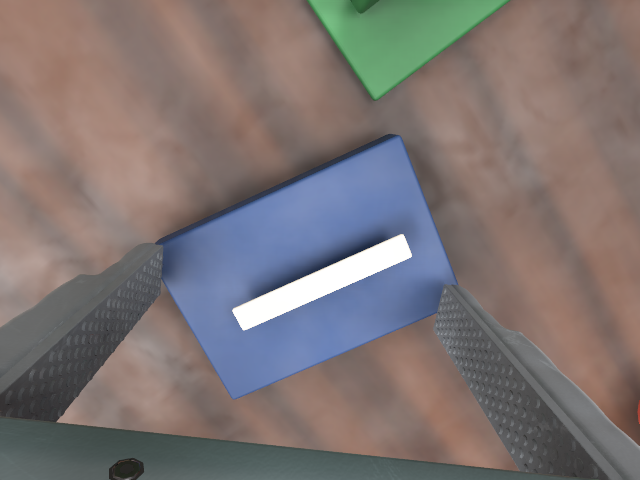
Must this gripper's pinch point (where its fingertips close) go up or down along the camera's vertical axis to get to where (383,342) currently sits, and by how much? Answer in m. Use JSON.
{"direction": "down", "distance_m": 0.035}

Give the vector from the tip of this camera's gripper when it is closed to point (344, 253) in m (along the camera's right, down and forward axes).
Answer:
(0.019, -0.016, 0.006)

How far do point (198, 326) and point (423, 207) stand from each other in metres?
0.123

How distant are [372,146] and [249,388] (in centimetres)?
13.6

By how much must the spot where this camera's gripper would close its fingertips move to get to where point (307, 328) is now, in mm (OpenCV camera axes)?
(1, 21, 15)

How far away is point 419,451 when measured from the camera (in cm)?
27.1

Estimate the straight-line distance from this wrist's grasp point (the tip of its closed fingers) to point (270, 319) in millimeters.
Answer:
27

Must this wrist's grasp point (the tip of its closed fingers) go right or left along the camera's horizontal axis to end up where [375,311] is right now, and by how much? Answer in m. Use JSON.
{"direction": "right", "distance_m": 0.035}

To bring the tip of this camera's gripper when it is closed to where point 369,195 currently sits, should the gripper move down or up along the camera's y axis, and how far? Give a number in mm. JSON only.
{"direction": "up", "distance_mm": 43}

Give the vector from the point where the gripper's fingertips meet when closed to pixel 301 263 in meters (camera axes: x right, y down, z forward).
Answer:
(-0.001, -0.011, 0.006)

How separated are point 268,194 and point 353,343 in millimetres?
86

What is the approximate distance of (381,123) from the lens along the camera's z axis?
219mm

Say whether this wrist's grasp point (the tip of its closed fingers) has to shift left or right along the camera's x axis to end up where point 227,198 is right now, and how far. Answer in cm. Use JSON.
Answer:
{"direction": "left", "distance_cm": 3.9}

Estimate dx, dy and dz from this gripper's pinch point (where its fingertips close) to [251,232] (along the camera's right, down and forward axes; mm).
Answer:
(-24, -26, 1)

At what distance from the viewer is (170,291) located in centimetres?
21.3

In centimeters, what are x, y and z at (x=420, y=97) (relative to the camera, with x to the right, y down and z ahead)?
(4.9, -6.9, 21.7)

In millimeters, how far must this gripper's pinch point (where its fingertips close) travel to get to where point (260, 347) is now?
42

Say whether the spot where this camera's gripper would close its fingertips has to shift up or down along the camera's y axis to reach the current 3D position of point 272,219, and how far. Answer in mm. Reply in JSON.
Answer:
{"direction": "up", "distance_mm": 32}

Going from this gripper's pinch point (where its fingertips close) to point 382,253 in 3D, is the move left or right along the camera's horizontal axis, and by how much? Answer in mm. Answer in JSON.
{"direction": "right", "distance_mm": 36}

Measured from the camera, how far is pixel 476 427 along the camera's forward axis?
269mm
